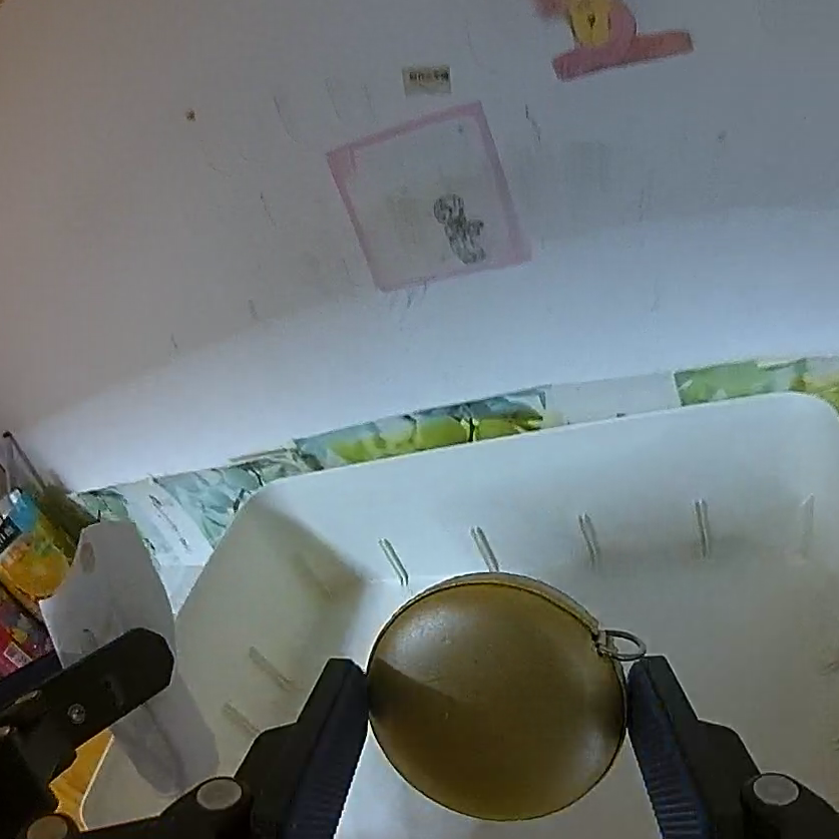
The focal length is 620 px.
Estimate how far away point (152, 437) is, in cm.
38.2
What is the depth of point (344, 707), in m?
0.099
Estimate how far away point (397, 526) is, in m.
0.344
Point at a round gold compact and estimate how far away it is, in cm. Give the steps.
Position in the image: (491, 683)
Opposite edges: (380, 634), (613, 757)
Apparent span = √((613 − 380)² + (757 − 634)²) = 263 px
Physical span ≈ 5.2 cm
Distance from the camera = focal length × physical span / apparent span = 620 × 5.2 / 263 = 12.3 cm
